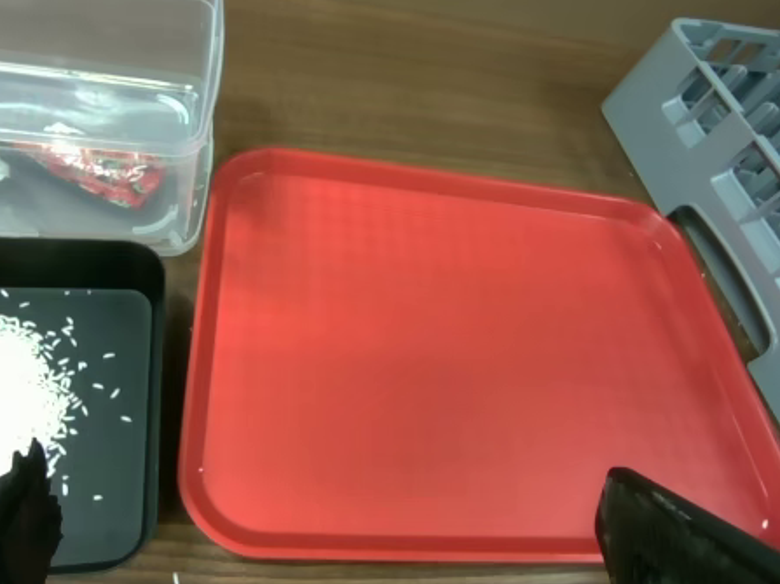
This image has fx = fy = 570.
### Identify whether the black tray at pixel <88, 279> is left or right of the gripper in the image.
left

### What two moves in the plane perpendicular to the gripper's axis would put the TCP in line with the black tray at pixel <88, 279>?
left by 15.3 cm, down by 7.7 cm

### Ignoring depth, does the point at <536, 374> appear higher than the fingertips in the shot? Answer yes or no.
yes

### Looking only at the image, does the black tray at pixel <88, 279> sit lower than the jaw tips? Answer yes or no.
no

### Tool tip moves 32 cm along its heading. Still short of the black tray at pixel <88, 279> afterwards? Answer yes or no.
no

